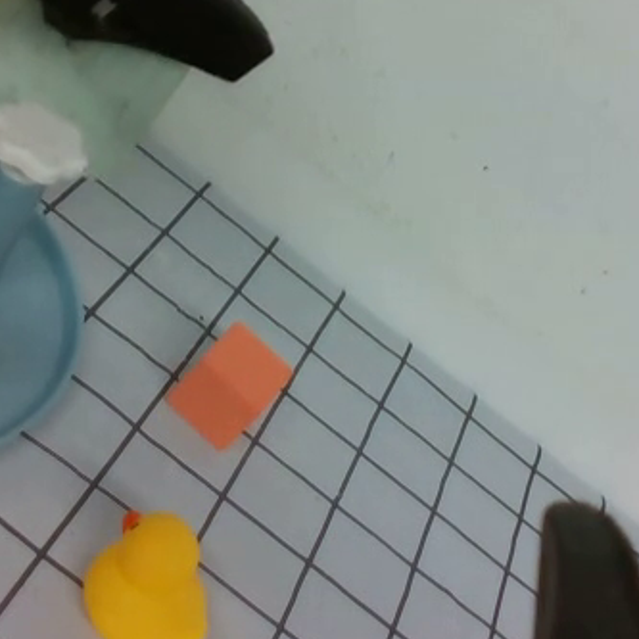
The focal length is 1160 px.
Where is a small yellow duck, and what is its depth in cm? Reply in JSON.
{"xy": [142, 595], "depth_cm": 38.6}
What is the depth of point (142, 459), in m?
0.45
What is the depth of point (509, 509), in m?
0.56
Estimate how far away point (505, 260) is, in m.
0.55
